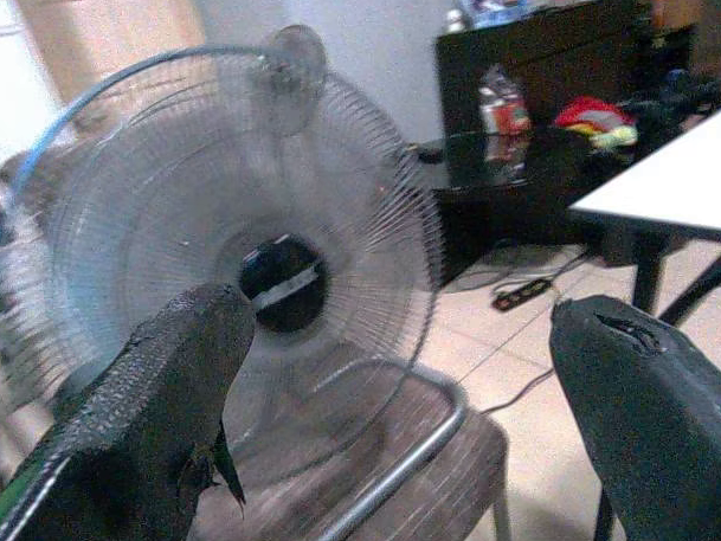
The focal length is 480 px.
Depth check: which is nearer the camera, point <658, 464> or point <208, 176>? Tell me briefly. Answer: Point <658, 464> is nearer the lens.
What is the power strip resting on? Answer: The power strip is resting on the tiled floor.
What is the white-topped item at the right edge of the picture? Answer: A table
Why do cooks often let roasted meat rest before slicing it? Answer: Resting helps the meat keep more of its juices when it is cut.
Measure how far the fan near <239, 249> and point <638, 296> are from each other. Round it. Tell me briefly. Answer: The distance is about 43cm.
Point <470, 514> further away than point <549, 496>? (Y/N) Answer: N
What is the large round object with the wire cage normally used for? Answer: It is normally used to blow air around and keep people cool.
Camera-to-fan near <239, 249> range? Round it. Tell me briefly. Answer: Maybe 41cm.
